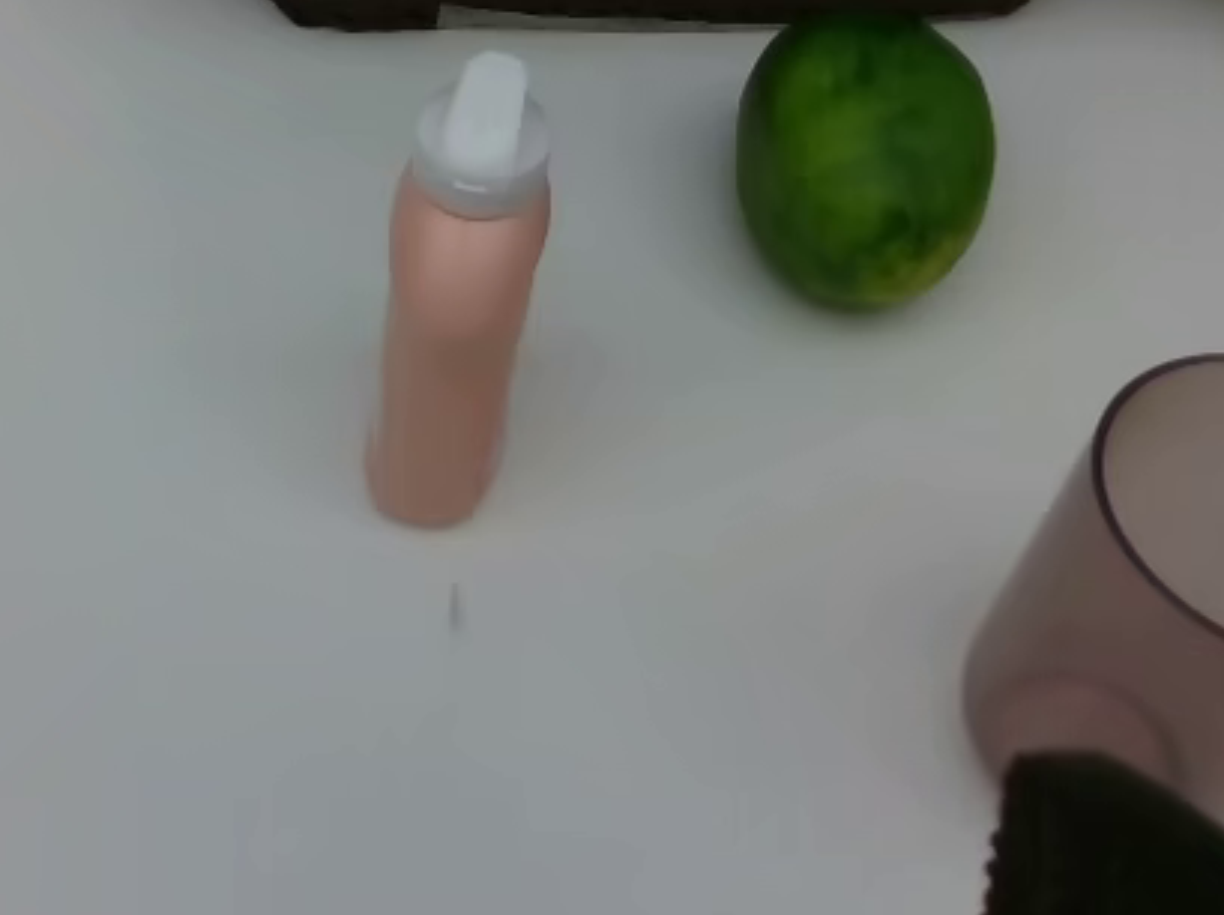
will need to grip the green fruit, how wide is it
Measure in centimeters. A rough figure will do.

6

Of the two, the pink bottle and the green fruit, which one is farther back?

green fruit

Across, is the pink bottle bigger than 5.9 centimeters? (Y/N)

N

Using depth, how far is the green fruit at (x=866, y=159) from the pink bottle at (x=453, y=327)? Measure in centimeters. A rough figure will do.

13

